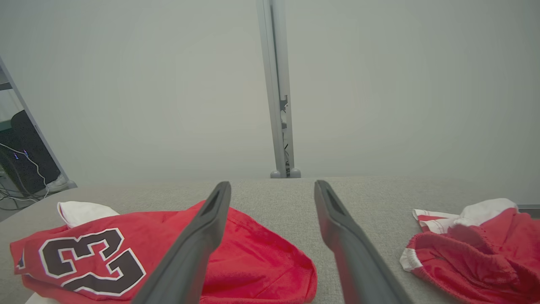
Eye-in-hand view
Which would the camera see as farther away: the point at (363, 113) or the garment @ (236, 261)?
point at (363, 113)
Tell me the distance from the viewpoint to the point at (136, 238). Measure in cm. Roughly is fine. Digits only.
25
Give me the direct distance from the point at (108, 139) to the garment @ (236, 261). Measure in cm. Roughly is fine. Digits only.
88
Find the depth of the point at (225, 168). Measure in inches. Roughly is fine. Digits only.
32
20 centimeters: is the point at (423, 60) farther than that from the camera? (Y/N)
Y
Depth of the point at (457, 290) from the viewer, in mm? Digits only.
190
